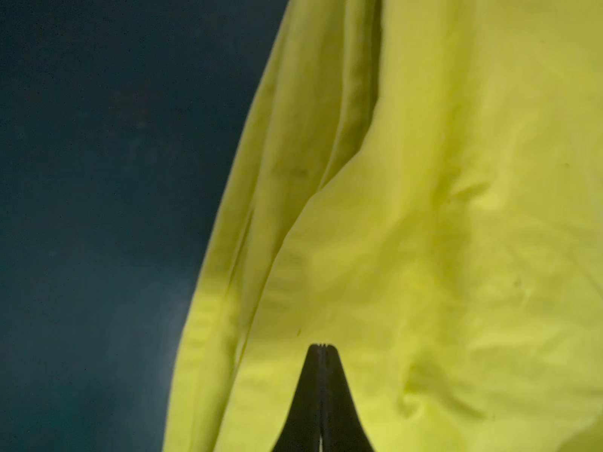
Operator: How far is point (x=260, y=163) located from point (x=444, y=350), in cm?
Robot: 11.8 cm.
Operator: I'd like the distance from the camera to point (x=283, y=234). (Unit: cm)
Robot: 11.3 cm.
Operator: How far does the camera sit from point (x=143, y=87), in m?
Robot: 0.108 m.
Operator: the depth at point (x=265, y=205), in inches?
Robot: 4.4 in.
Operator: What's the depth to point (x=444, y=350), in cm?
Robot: 11.6 cm.
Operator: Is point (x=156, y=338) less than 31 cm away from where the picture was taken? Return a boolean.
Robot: True
